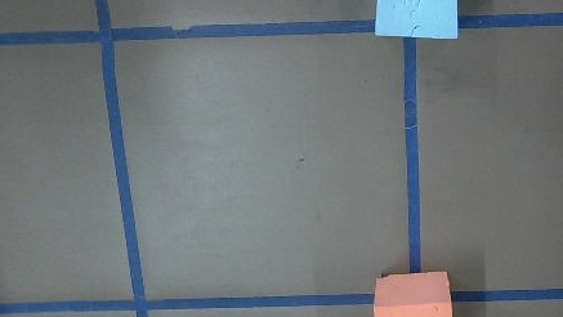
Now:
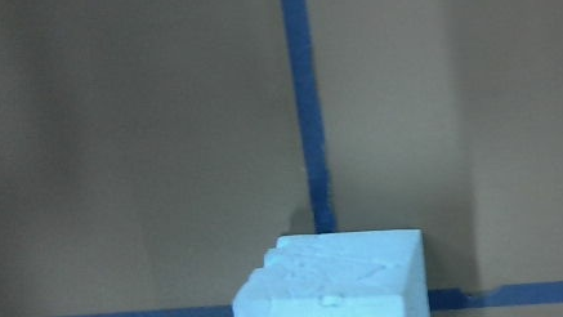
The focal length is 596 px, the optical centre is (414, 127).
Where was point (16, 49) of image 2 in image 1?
out of view
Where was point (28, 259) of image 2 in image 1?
out of view
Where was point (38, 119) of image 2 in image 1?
out of view
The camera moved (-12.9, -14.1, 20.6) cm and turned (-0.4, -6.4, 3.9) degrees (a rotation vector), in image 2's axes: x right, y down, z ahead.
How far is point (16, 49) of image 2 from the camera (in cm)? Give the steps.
Same point in image 1: out of view, so can't triangulate
Depth by eye ≈ 27.8 cm
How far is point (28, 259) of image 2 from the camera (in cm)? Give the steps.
Same point in image 1: out of view, so can't triangulate
Depth by eye ≈ 30.0 cm
